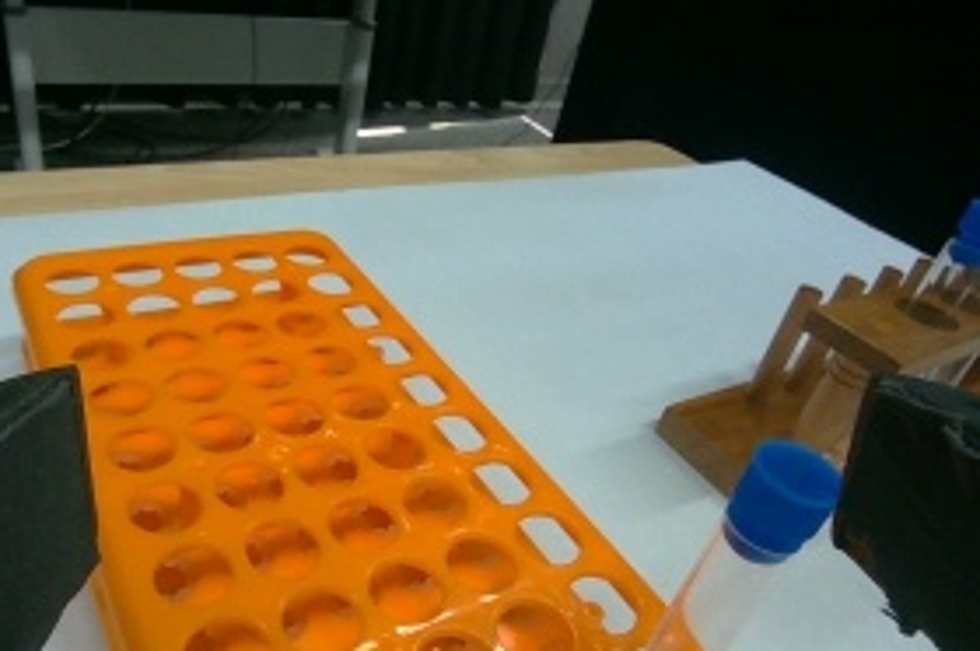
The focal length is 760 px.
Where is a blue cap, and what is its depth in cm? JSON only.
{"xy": [785, 495], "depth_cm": 13.1}
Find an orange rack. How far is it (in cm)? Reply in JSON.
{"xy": [383, 617], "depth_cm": 17.6}
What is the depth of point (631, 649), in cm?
18.1
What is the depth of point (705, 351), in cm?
39.4
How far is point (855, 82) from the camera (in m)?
1.070
